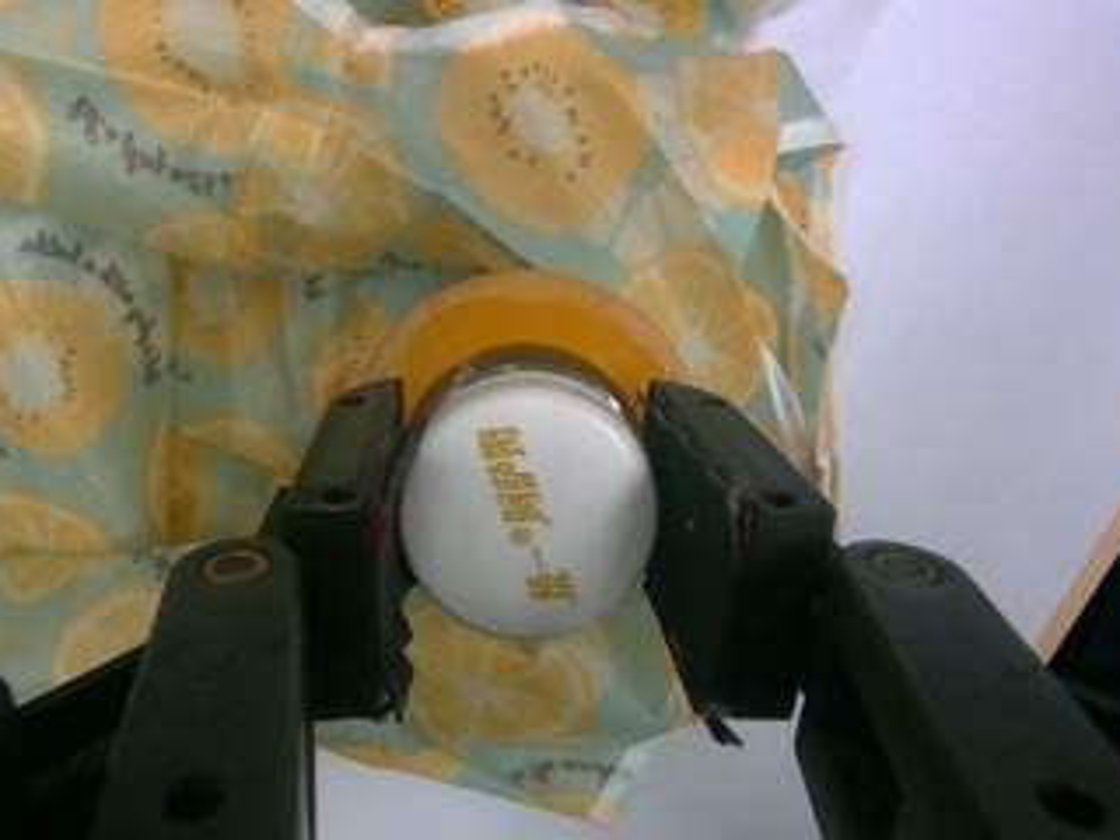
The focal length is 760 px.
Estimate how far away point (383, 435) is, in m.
0.093
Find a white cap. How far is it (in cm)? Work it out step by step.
Location: (530, 491)
Endpoints: (528, 372), (528, 635)
Span in pixels = 635 - 372 = 263 px
Real span ≈ 3.3 cm
Depth = focal length · real span / span in pixels = 760 · 3.3 / 263 = 9.5 cm
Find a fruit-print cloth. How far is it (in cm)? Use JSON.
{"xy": [103, 211], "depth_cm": 17.5}
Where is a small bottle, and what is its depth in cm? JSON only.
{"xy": [523, 358], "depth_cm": 10.2}
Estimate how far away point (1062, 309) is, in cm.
23.6
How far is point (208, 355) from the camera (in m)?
0.236
